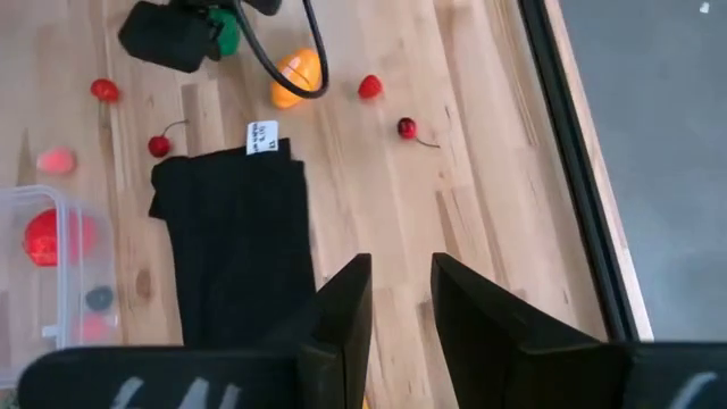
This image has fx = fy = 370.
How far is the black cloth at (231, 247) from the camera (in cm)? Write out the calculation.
Real size ~ 14.2 cm
Endpoints: (174, 257), (307, 236)
Apparent size = sqrt((307 - 174)**2 + (257 - 236)**2) = 135 px
Depth = focal length * real size / apparent size = 370 * 14.2 / 135 = 38.9 cm
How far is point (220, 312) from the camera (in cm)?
38.0
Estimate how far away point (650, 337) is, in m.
0.361
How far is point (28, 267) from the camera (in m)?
0.406
